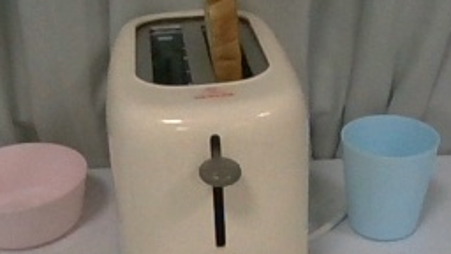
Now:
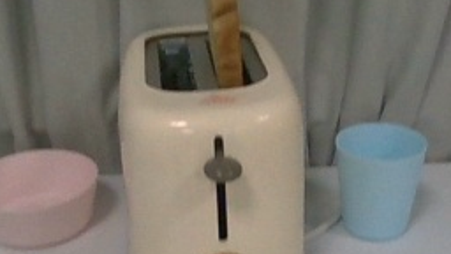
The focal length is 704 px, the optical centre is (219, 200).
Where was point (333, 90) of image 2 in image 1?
[338, 79]
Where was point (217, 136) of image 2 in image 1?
[214, 134]
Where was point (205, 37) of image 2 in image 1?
[201, 23]
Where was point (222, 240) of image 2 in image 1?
[220, 247]
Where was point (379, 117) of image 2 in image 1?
[387, 107]
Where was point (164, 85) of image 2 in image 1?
[157, 77]
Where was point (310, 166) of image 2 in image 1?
[314, 160]
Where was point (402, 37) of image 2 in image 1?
[412, 23]
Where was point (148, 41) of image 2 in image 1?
[140, 28]
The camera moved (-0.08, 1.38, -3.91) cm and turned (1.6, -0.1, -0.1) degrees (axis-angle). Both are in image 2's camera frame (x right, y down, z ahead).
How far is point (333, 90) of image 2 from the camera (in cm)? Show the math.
Match in image 1: (338, 79)
Lens distortion: small
Without the rotation = (338, 79) rotated by (-1.6, 0.1, 0.1) degrees = (339, 99)
Disparity in y = 99 - 90 = 9 px, too small to triangulate
Estimated depth ≈ 66.4 cm
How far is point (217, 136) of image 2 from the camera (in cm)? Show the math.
Match in image 1: (214, 134)
Lens distortion: small
Without the rotation = (214, 134) rotated by (-1.6, 0.1, 0.1) degrees = (215, 154)
Disparity in y = 154 - 136 = 18 px
Pixels from centre = 154 - 200 = -46 px
Depth = (focal length * move down - pixels from centre * move ahead) / disparity = (704 * 1.38 - (-46) * (-3.91)) / 18 = (971.52 - 179.86) / 18 = 791.66 / 18 = 44.0 cm
